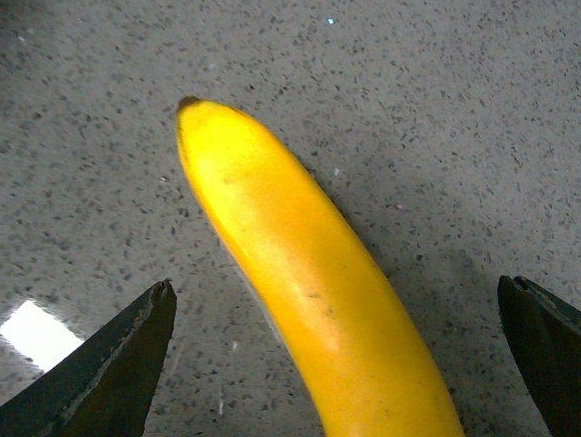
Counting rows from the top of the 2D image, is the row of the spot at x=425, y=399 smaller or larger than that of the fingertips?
larger
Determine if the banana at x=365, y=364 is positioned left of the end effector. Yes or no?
no
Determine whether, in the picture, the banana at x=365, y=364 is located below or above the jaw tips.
below
